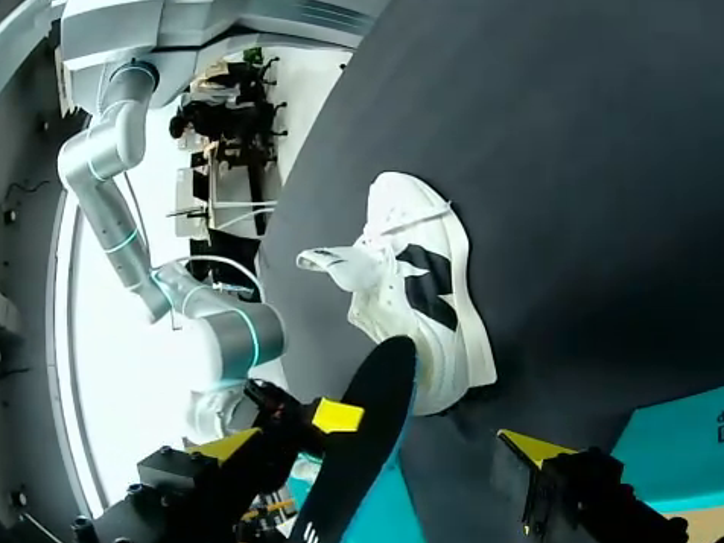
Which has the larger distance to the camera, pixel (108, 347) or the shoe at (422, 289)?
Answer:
Pixel (108, 347).
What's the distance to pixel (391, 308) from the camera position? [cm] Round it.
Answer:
Approx. 31 cm.
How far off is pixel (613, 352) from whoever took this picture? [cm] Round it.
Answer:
Approx. 20 cm.
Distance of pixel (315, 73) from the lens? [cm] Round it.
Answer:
Approx. 248 cm.
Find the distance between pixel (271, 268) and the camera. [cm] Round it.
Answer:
Approx. 102 cm.
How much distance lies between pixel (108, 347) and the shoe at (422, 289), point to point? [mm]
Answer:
Approx. 3431 mm.
